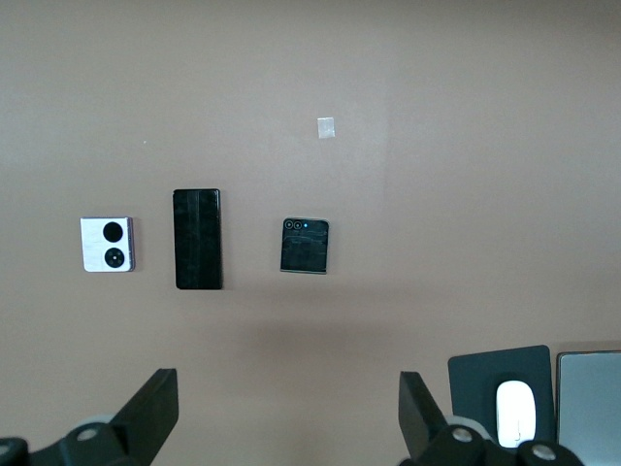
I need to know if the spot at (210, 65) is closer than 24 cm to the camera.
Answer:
No.
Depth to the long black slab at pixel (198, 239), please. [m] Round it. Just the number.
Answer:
0.58
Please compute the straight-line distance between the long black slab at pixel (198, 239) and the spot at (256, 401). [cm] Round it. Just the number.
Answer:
28
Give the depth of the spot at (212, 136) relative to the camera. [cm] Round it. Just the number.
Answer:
57
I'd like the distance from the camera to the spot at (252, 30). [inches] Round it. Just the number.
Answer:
22
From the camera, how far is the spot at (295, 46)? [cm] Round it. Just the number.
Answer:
55
